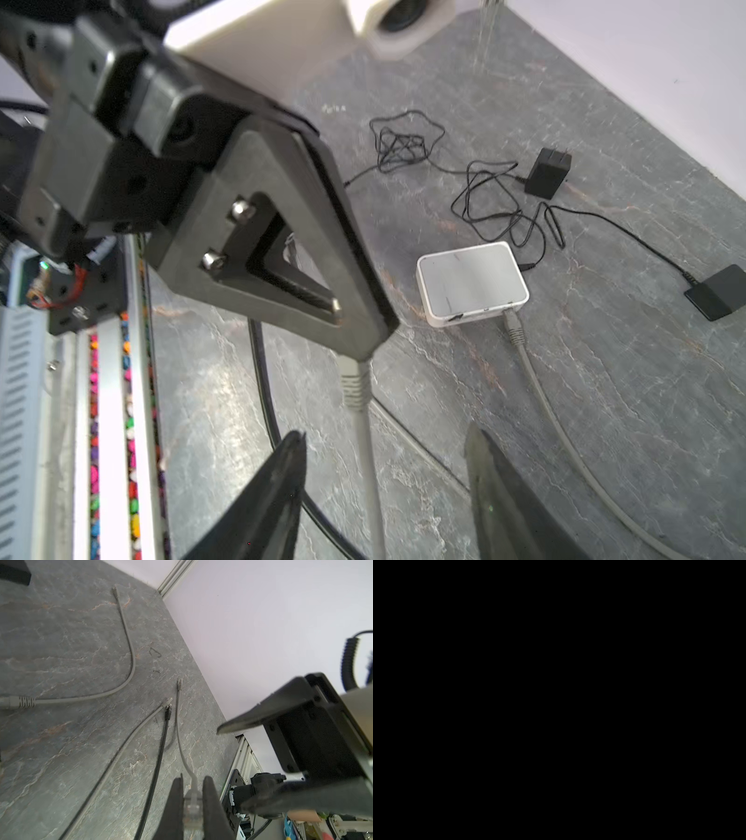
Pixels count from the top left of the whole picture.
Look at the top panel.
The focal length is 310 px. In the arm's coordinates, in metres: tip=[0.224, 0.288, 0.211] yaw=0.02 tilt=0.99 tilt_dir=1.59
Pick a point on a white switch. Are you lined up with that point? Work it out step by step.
White switch: pixel (472, 281)
Spot straight below the gripper: (383, 456)
Gap right in the picture ≈ 0.092 m
Gap up in the picture ≈ 0.146 m
Picture right, in the arm's axes = (cos(yaw), sin(yaw)) = (cos(0.02), sin(0.02)) = (1.000, 0.020)
Picture up, in the arm's axes = (-sin(yaw), cos(yaw)) = (-0.020, 1.000)
Move = gap right × picture right + gap up × picture up = 0.092 × (1.000, 0.020) + 0.146 × (-0.020, 1.000) = (0.089, 0.148) m
Target = tip + move = (0.224, 0.288) + (0.089, 0.148) = (0.313, 0.436) m
Distance to move = √(0.089² + 0.148²) = 0.173 m
Lined up (within 0.02 m)? 0.173 ≥ 0.02, so no
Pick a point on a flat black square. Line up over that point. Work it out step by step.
Flat black square: pixel (723, 290)
Spot straight below the gripper: (383, 456)
Gap right in the picture ≈ 0.340 m
Gap up in the picture ≈ 0.131 m
Picture right, in the arm's axes = (cos(yaw), sin(yaw)) = (cos(0.02), sin(0.02)) = (1.000, 0.020)
Picture up, in the arm's axes = (-sin(yaw), cos(yaw)) = (-0.020, 1.000)
Move = gap right × picture right + gap up × picture up = 0.340 × (1.000, 0.020) + 0.131 × (-0.020, 1.000) = (0.337, 0.138) m
Target = tip + move = (0.224, 0.288) + (0.337, 0.138) = (0.561, 0.426) m
Distance to move = √(0.337² + 0.138²) = 0.364 m
Lined up before the move (within 0.02 m)? 0.364 ≥ 0.02, so no
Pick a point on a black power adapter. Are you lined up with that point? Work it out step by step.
Black power adapter: pixel (547, 173)
Spot straight below the gripper: (383, 456)
Gap right in the picture ≈ 0.195 m
Gap up in the picture ≈ 0.271 m
Picture right, in the arm's axes = (cos(yaw), sin(yaw)) = (cos(0.02), sin(0.02)) = (1.000, 0.020)
Picture up, in the arm's axes = (-sin(yaw), cos(yaw)) = (-0.020, 1.000)
Move = gap right × picture right + gap up × picture up = 0.195 × (1.000, 0.020) + 0.271 × (-0.020, 1.000) = (0.190, 0.275) m
Target = tip + move = (0.224, 0.288) + (0.190, 0.275) = (0.414, 0.563) m
Distance to move = √(0.190² + 0.275²) = 0.334 m
Lined up (within 0.02 m)? 0.334 ≥ 0.02, so no
